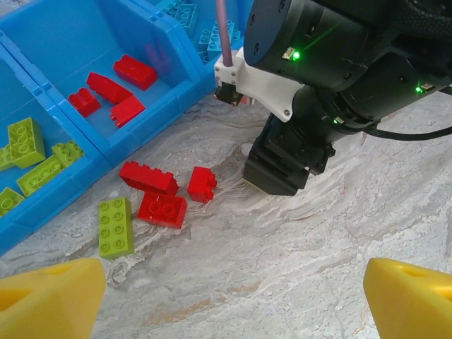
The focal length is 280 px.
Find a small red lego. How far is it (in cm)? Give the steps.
Position in the image: (160, 210)
Edge pixels: (140, 206), (185, 213)
Apparent size = √((185 - 140)² + (213 - 206)²) = 46 px
Actual size ≈ 5.1 cm
Distance = focal length · actual size / apparent size = 280 · 5.1 / 46 = 31.0 cm
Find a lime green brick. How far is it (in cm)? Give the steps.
Position in the image: (49, 169)
Edge pixels: (21, 189), (60, 161)
Apparent size = √((60 - 21)² + (189 - 161)²) = 48 px
Actual size ≈ 5.7 cm
Distance = focal length · actual size / apparent size = 280 · 5.7 / 48 = 33.2 cm
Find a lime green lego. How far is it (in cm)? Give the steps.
Position in the image: (115, 212)
Edge pixels: (113, 199), (117, 257)
Apparent size = √((117 - 113)² + (257 - 199)²) = 58 px
Actual size ≈ 6.4 cm
Distance = focal length · actual size / apparent size = 280 · 6.4 / 58 = 30.9 cm
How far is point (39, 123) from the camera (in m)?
0.409
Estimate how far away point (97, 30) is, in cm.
43.5
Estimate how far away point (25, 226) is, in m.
0.294
